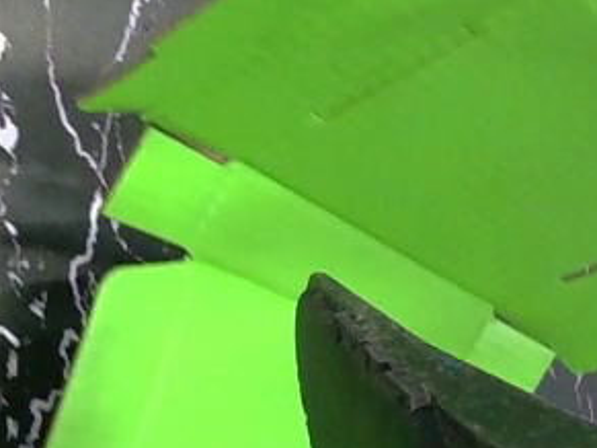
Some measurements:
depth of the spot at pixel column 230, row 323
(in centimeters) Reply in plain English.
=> 21.2 cm, roughly.
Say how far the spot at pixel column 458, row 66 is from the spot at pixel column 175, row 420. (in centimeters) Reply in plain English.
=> I get 9.9 cm.
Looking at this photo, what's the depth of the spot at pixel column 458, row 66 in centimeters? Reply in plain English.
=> Its depth is about 17.7 cm.
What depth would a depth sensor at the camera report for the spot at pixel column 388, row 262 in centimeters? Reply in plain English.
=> It's about 24.3 cm away.
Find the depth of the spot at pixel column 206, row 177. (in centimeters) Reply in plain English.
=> 19.3 cm.
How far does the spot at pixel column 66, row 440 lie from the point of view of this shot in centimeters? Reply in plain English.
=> It's roughly 18.3 cm from the lens.
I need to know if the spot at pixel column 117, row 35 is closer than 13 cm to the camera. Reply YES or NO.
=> NO
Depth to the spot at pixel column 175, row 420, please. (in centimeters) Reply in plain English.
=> Maybe 20.4 cm.
